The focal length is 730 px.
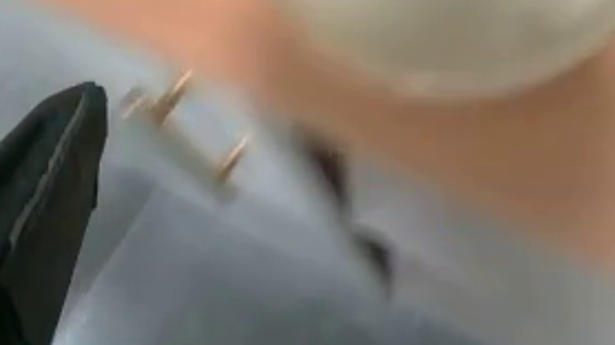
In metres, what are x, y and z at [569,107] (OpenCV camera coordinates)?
(0.091, -0.023, 0.246)

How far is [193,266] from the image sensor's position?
1113 millimetres

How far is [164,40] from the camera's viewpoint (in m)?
0.293

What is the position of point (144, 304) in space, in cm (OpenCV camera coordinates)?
(-24.5, 19.8, 112.0)

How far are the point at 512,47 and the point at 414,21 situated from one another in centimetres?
3.8

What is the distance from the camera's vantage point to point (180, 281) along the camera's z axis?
1.113 meters

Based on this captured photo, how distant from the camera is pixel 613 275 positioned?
0.721 feet

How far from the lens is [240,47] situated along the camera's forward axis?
28.4 cm

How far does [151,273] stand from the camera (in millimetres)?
1131

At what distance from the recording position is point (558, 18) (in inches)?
10.15

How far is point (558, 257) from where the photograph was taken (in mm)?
228

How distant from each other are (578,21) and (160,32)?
163 millimetres

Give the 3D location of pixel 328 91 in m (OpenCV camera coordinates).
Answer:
(0.008, -0.030, 0.267)

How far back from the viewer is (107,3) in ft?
1.007
